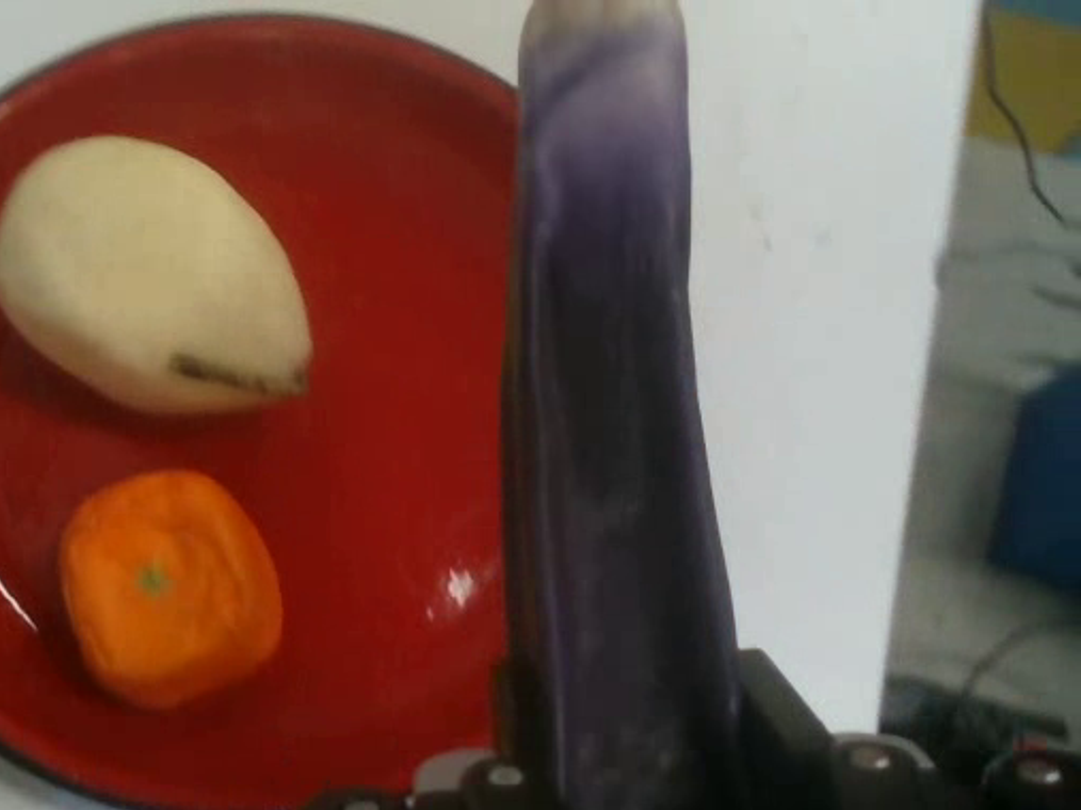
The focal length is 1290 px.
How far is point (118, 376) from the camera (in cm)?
35.4
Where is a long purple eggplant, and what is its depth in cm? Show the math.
Location: (619, 591)
Edge pixels: (506, 479), (703, 456)
Apparent size = √((703 − 506)² + (479 − 456)²) = 198 px
True size ≈ 2.8 cm
Depth = focal length × true size ÷ apparent size = 1290 × 2.8 ÷ 198 = 18.2 cm
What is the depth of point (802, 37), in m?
0.453
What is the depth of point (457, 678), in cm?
38.2
